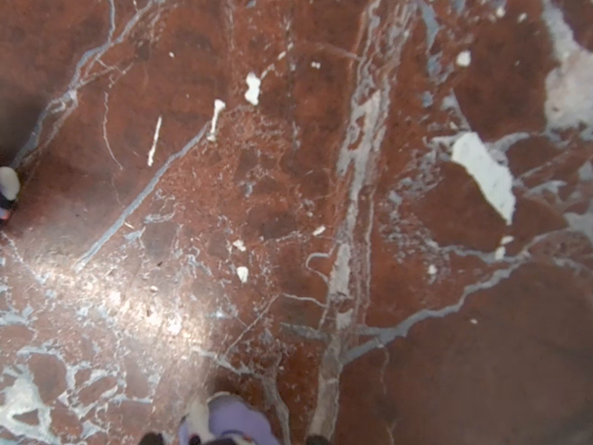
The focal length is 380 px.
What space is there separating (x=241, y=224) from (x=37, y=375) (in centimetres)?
9.0

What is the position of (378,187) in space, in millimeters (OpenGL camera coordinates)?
(24, 10, -124)

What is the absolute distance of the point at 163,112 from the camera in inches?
4.75

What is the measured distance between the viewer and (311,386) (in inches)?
4.88

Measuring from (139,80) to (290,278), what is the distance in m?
0.079

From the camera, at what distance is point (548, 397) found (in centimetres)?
12.7

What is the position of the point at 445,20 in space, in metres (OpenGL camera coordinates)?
(0.042, 0.055, -0.123)

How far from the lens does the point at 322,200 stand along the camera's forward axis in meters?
0.123

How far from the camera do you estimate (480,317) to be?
12.6 centimetres

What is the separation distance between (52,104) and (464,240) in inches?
5.53

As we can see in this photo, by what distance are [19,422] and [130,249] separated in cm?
7.5

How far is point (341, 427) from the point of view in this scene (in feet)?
0.409

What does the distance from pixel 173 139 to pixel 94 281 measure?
0.054m

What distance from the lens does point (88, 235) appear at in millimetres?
120

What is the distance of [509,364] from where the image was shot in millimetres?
126

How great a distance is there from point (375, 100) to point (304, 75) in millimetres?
23

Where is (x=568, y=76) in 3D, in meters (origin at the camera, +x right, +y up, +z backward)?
(0.075, 0.039, -0.125)

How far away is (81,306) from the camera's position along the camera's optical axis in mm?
120
